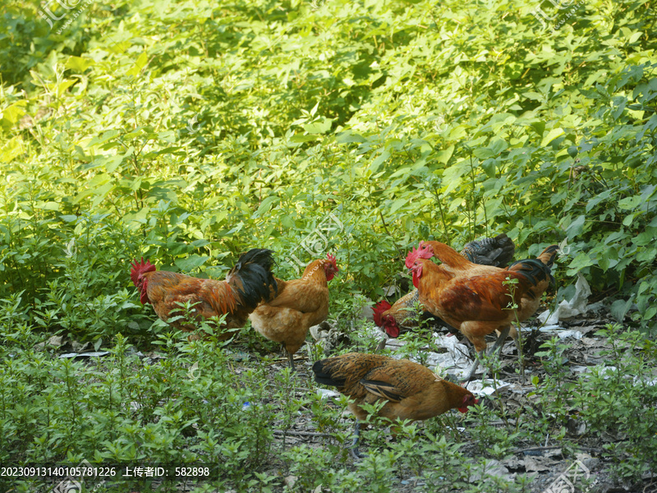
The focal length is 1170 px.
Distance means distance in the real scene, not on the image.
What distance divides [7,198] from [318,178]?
2838 millimetres

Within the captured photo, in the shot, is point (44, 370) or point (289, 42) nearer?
point (44, 370)

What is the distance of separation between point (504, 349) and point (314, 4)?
10.7 meters

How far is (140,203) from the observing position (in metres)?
11.6

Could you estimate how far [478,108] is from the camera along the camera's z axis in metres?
12.0

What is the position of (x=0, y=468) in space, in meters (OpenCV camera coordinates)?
(-1.55, 1.05, 5.51)

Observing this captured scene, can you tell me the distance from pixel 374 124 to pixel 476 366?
588 centimetres

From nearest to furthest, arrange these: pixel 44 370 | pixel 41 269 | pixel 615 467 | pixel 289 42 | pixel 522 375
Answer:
pixel 615 467 → pixel 44 370 → pixel 522 375 → pixel 41 269 → pixel 289 42

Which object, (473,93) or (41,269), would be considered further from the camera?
(473,93)

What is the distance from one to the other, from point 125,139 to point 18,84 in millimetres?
9455

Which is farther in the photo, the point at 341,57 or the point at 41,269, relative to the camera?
the point at 341,57

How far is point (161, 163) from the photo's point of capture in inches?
549

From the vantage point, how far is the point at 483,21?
1460 centimetres

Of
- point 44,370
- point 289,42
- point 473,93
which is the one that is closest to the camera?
point 44,370

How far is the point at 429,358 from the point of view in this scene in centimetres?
857

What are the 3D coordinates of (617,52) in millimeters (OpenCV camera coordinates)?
(3263, -2196, 13265)

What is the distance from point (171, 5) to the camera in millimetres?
19820

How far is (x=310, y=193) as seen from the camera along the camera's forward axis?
433 inches

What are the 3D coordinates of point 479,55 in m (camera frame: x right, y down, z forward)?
(1.78, -2.25, 13.81)

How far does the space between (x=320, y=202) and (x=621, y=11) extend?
5.45 metres

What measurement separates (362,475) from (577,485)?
1046 mm

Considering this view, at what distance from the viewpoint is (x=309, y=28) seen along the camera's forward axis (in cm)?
1726

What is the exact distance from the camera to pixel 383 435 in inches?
244
